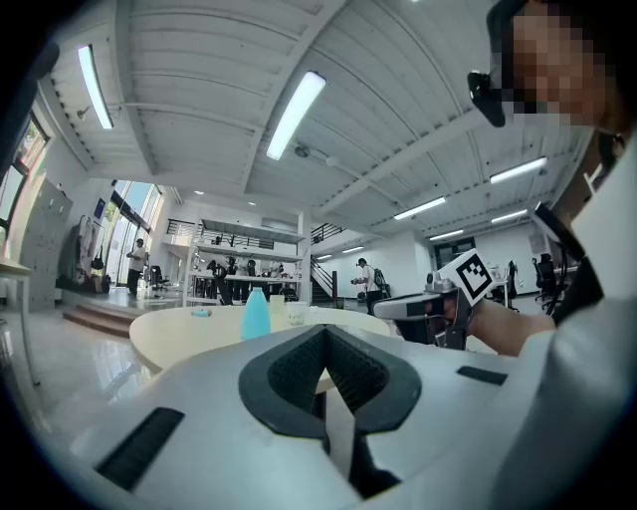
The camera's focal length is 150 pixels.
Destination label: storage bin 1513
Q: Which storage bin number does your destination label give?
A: The label gives storage bin 1513.
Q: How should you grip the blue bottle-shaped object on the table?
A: Gently, around its middle, keeping it upright.
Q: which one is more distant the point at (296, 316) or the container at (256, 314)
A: the point at (296, 316)
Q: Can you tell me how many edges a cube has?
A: A cube has 12 edges.
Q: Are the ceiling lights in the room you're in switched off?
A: No, they're on.
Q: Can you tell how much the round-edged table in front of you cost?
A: No, I can't tell its price from a photo.
